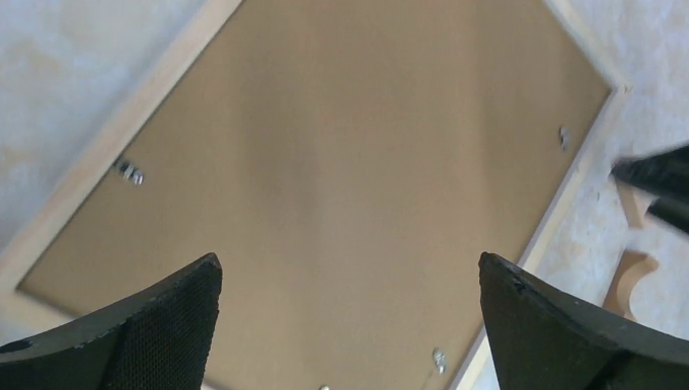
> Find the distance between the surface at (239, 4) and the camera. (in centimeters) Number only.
29.6
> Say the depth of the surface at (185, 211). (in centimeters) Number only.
28.5
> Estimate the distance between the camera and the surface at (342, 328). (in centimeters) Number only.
33.2
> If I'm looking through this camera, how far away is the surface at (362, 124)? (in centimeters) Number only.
33.3
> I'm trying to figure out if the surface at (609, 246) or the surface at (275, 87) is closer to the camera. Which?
surface at (275, 87)
